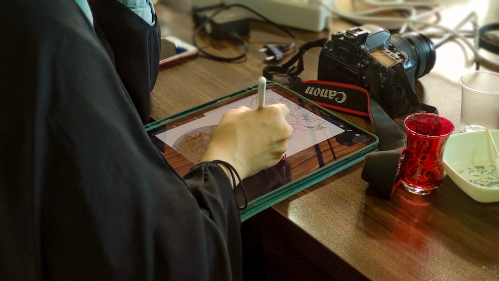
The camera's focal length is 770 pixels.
the tablet located at (303, 151) vs the dslr camera located at (377, 63), which is bigger irl the tablet
Say how far the red glass cup located at (424, 151) is from the power adapter located at (222, 22). around 20.3 inches
Next: the red glass cup located at (424, 151) or the power adapter located at (222, 22), which is closer to the camera? the red glass cup
